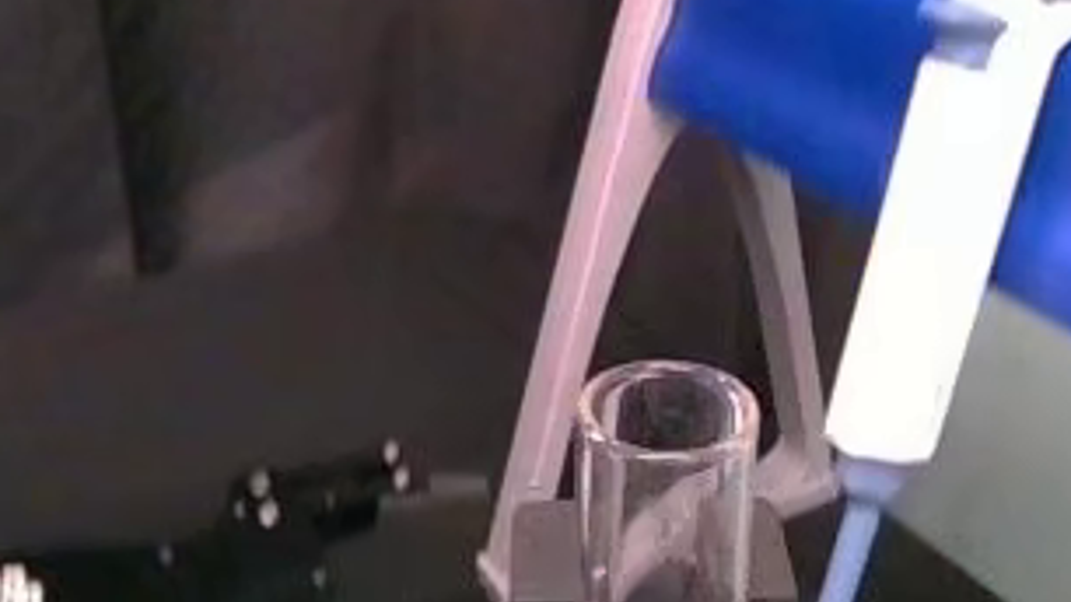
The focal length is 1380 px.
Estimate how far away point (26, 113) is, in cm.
74.6
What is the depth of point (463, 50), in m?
0.86
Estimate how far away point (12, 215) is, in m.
0.76
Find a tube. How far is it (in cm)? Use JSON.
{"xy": [670, 428], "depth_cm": 14.4}
